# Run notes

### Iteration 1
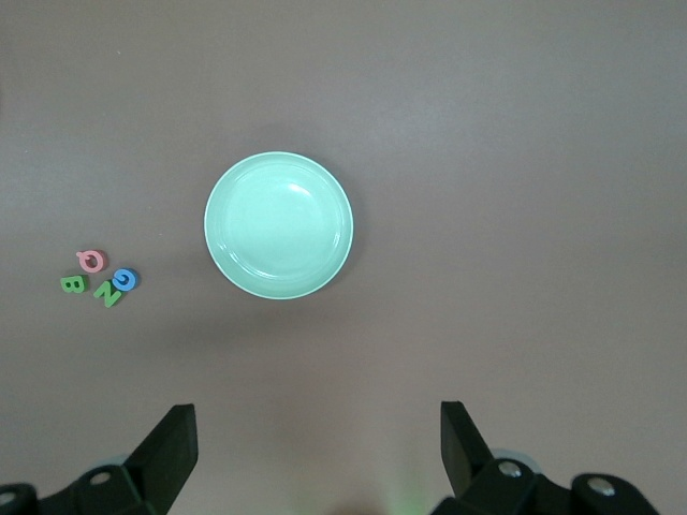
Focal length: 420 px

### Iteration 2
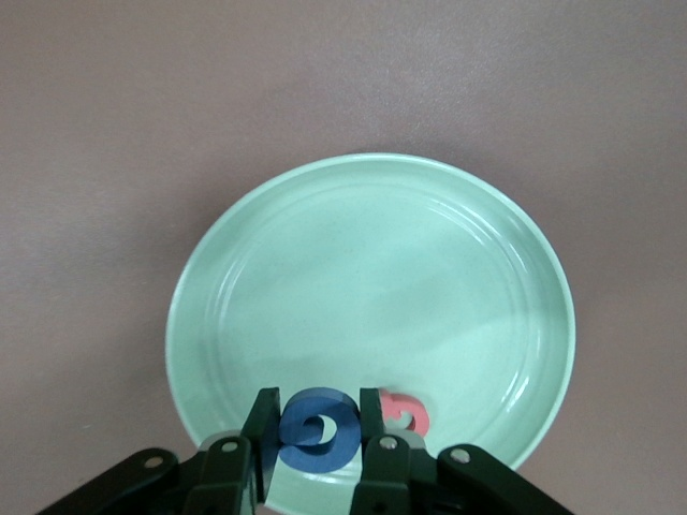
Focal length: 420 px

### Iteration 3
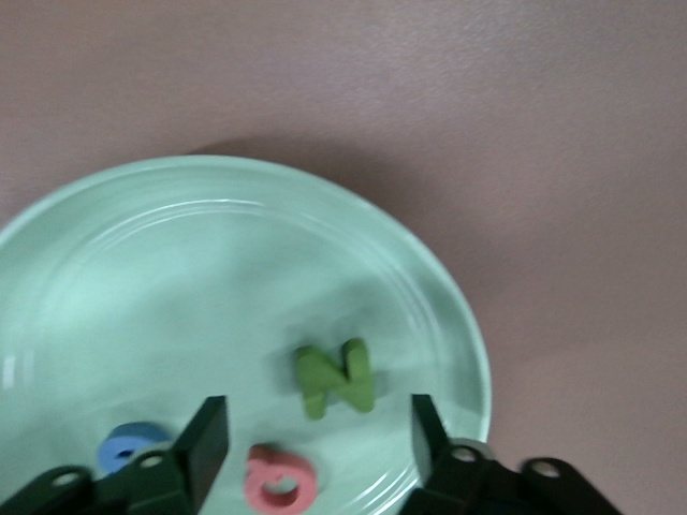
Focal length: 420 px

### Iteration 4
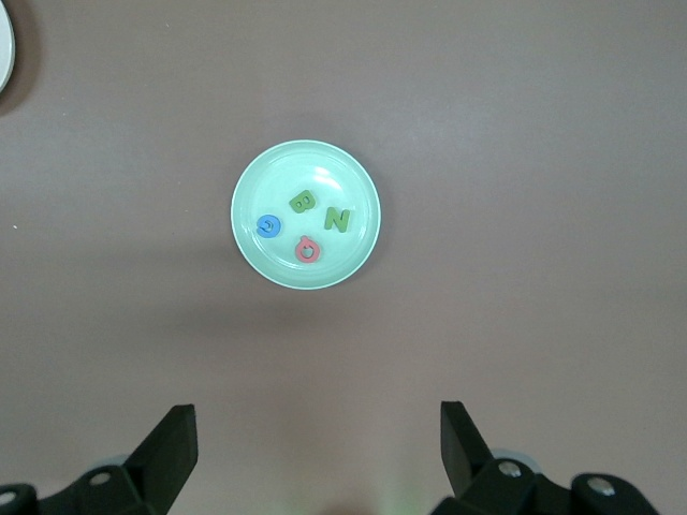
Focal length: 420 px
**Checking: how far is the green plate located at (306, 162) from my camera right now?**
That's 55.8 cm.

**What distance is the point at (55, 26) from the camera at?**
53.6 cm.

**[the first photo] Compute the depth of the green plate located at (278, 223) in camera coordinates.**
It's roughly 57.5 cm from the lens.

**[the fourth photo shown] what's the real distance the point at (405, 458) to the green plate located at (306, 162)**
Around 47.0 cm, point to point.

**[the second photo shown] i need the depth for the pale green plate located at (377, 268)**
I'd estimate 21.4 cm.

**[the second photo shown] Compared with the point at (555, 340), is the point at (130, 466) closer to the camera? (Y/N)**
Y

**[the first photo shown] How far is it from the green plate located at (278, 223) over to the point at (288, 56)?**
They're about 21.9 cm apart.

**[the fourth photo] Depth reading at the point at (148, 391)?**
Estimated at 62.6 cm.

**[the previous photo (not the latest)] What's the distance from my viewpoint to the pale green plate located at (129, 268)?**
Its depth is about 15.7 cm.

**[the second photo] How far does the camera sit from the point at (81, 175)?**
It's 20.3 cm away.

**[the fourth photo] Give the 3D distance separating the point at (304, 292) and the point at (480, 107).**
Estimated: 34.6 cm.

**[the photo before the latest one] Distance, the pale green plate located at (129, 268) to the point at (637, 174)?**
Around 19.6 cm.

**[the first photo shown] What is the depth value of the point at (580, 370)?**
That's 62.9 cm.

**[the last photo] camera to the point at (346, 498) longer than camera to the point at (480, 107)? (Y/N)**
Y

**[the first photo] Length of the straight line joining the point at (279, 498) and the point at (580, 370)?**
roughly 51.2 cm

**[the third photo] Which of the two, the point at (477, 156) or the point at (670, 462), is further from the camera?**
The more distant is the point at (670, 462).

